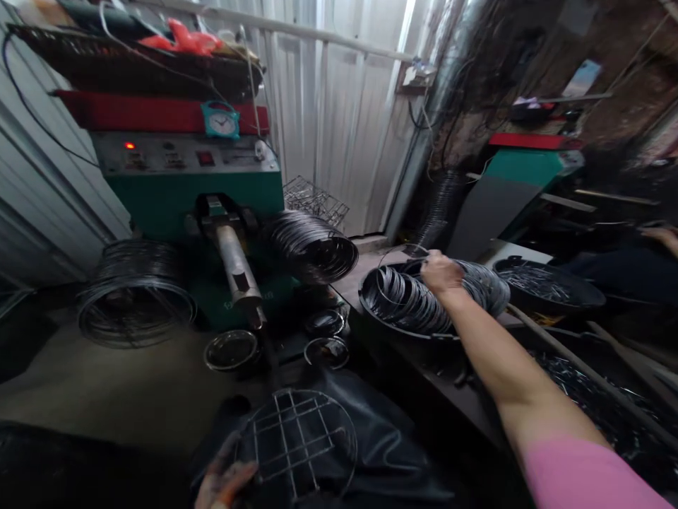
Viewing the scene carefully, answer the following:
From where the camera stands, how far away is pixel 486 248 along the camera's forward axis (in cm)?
156.6

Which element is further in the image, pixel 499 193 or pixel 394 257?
pixel 499 193

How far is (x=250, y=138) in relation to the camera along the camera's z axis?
547mm

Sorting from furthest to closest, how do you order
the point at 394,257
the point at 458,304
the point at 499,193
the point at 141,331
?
the point at 499,193
the point at 394,257
the point at 141,331
the point at 458,304

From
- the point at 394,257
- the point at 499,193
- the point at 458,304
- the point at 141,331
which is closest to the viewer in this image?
the point at 458,304

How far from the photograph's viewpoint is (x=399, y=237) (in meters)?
2.014

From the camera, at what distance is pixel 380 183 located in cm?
152.4

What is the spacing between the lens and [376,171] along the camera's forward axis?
4.691 ft

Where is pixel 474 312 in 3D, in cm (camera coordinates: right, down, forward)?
(20.6, 11.8, 34.3)

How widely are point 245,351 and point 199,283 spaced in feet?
1.384

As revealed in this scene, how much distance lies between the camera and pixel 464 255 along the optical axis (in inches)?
65.89

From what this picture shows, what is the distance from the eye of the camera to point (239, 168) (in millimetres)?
529

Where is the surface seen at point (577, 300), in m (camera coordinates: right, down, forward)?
(1.125, 0.290, 1.083)

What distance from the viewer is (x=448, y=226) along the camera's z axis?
5.557 feet

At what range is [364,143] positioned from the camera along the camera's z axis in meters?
1.257

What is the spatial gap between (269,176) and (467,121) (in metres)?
1.928

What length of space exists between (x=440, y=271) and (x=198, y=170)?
57.7cm

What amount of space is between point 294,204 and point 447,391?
796 mm

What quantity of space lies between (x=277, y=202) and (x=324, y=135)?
754mm

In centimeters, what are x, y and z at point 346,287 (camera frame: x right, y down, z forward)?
(2.9, 15.8, 80.6)

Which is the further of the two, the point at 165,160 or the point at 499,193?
the point at 499,193

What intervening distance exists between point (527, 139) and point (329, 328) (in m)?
1.615
